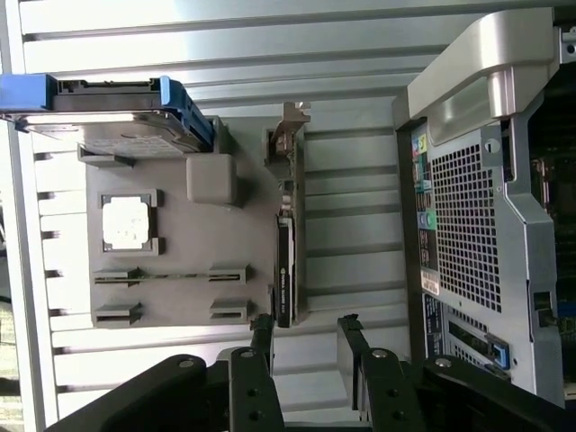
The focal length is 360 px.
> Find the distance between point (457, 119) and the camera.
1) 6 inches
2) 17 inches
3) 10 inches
3) 10 inches
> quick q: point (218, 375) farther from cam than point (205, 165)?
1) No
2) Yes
1) No
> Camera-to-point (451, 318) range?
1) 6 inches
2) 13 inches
2) 13 inches
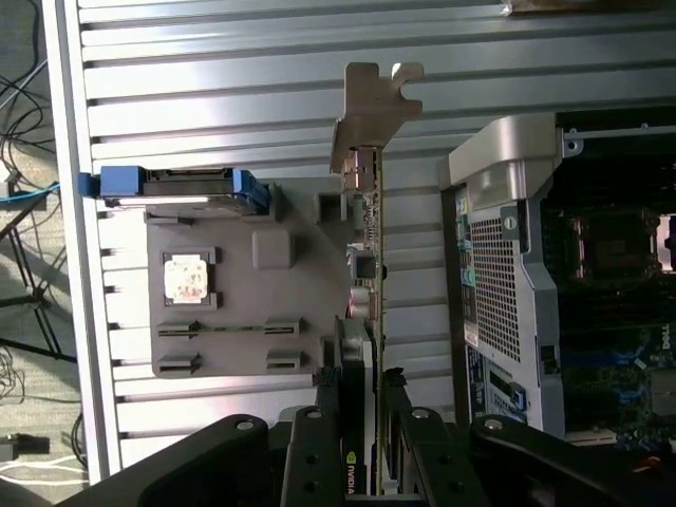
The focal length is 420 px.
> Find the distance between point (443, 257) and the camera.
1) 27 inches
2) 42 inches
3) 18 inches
3) 18 inches
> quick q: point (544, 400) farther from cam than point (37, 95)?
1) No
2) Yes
1) No
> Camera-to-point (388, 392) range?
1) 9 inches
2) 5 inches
2) 5 inches
